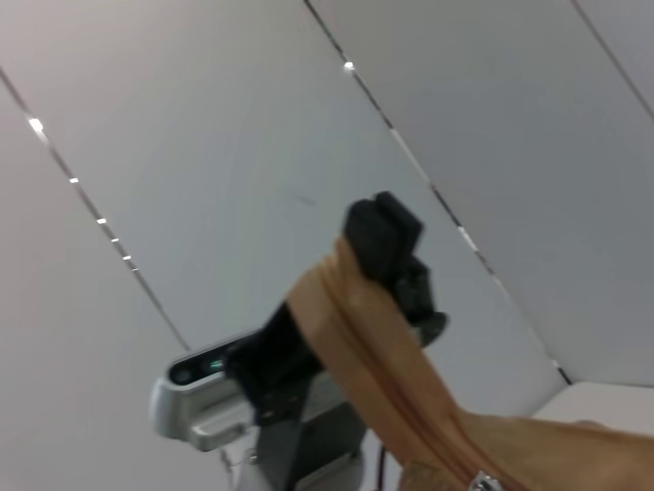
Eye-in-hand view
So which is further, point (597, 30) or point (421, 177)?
point (421, 177)
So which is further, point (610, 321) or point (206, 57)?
point (206, 57)
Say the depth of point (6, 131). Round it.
~78 centimeters
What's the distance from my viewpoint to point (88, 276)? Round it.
~78 centimeters
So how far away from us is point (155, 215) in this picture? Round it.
~80 centimeters
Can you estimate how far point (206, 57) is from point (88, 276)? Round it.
~33 centimeters
